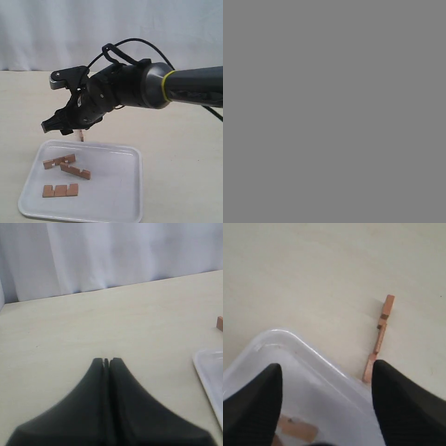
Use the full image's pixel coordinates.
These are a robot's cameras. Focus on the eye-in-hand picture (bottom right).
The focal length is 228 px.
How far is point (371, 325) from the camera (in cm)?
21.2
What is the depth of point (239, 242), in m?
0.250
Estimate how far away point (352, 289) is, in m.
0.223
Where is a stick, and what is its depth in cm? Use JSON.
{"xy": [379, 339], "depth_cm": 20.1}
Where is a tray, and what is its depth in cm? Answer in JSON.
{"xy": [286, 357], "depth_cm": 21.2}
